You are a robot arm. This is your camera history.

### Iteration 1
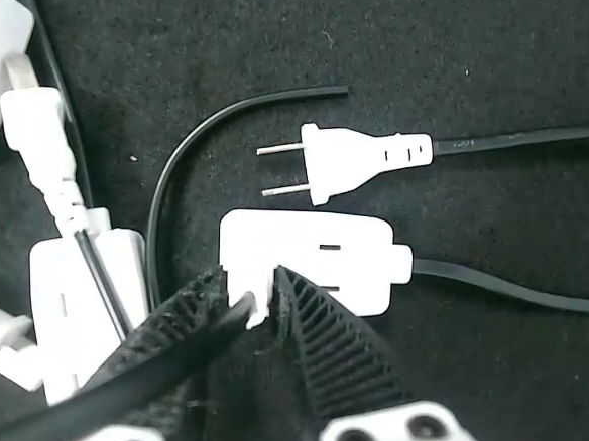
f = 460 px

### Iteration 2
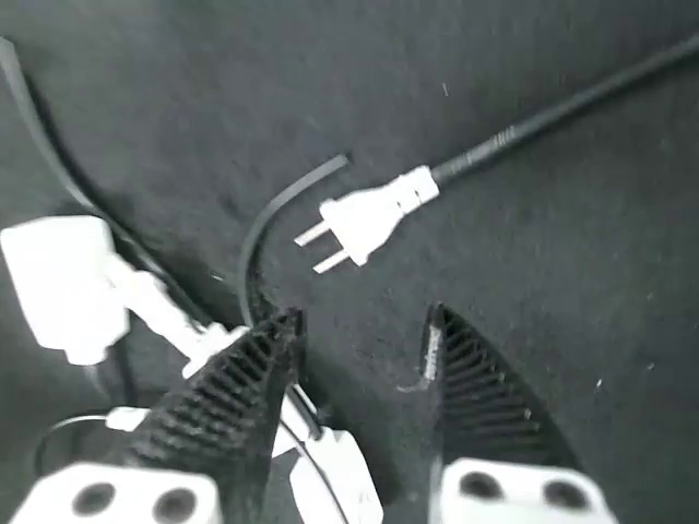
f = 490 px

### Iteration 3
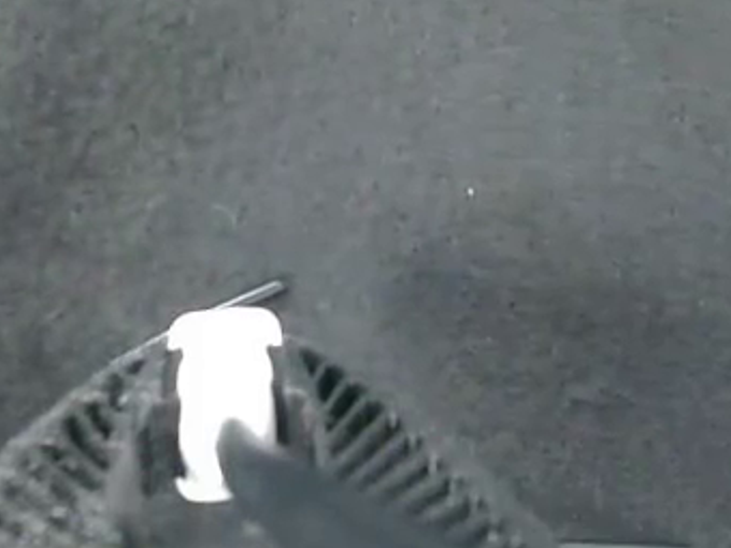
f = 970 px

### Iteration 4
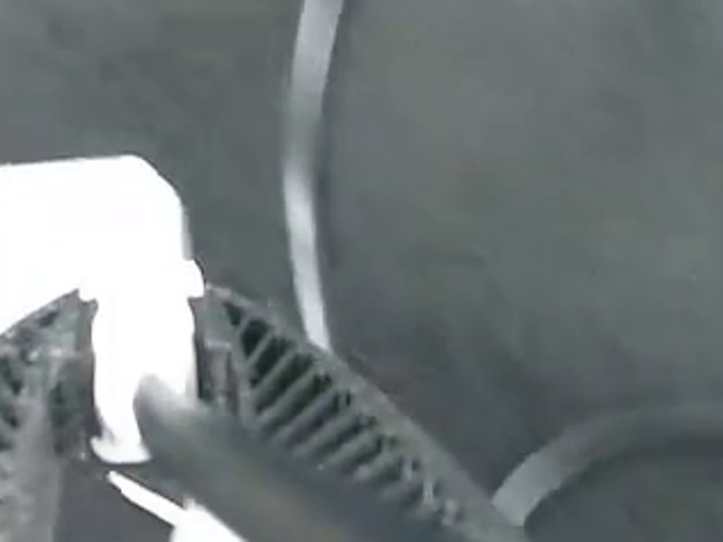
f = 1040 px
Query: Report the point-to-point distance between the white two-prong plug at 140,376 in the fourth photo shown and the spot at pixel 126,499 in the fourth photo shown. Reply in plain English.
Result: The spot at pixel 126,499 in the fourth photo shown lies at a distance from the white two-prong plug at 140,376 in the fourth photo shown of about 7.7 cm.
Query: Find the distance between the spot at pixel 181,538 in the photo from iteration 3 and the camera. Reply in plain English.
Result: The camera is separated from the spot at pixel 181,538 in the photo from iteration 3 by 17.7 cm.
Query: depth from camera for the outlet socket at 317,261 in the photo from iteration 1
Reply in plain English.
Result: Seen from the camera, the outlet socket at 317,261 in the photo from iteration 1 lies at a depth of 13.4 cm.
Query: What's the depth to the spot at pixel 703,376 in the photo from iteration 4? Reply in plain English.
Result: The spot at pixel 703,376 in the photo from iteration 4 lies at roughly 19.8 cm from the camera.
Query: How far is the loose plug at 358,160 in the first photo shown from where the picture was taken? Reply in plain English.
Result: Measured from the camera, the loose plug at 358,160 in the first photo shown is 13.5 cm away.
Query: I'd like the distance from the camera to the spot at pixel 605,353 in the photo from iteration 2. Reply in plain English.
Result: The estimated depth of the spot at pixel 605,353 in the photo from iteration 2 from the camera is 19.2 cm.
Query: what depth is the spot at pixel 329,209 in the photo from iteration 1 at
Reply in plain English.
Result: By my estimate, the spot at pixel 329,209 in the photo from iteration 1 is 14.4 cm from the camera.
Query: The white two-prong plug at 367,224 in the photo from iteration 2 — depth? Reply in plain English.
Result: From the lens, the white two-prong plug at 367,224 in the photo from iteration 2 is about 17.5 cm away.
